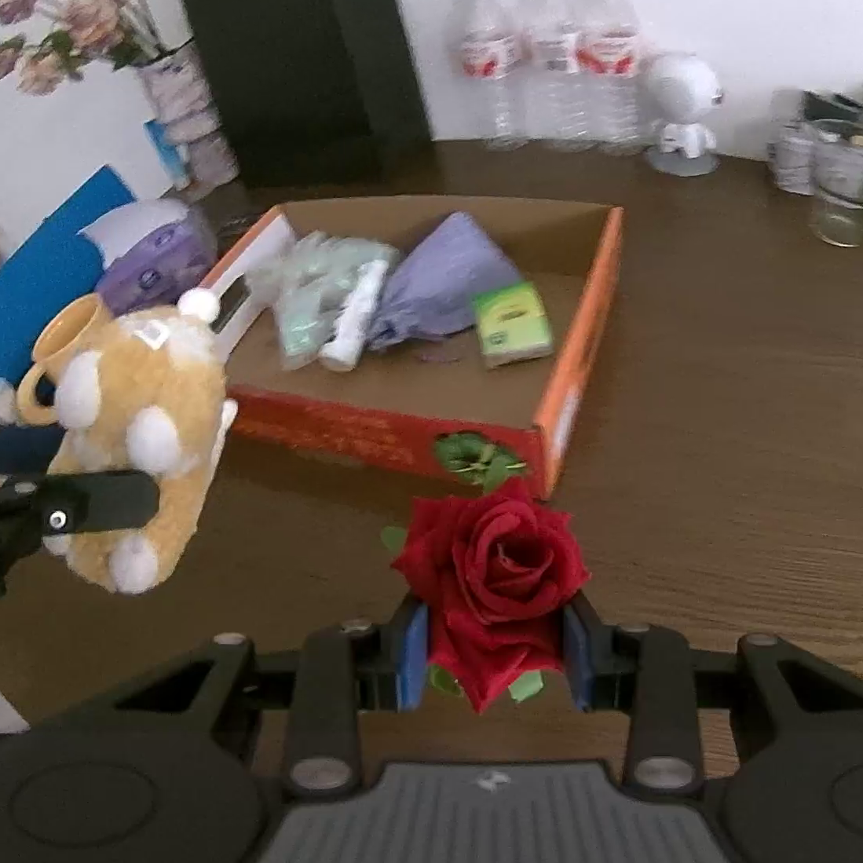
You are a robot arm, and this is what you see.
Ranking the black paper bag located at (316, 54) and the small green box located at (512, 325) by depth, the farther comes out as the black paper bag.
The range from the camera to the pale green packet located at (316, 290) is 45.4 centimeters.
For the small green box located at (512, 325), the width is 5.3 centimeters.
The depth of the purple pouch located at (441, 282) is 44.2 centimeters.
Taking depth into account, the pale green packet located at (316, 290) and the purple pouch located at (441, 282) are 10.7 centimeters apart.
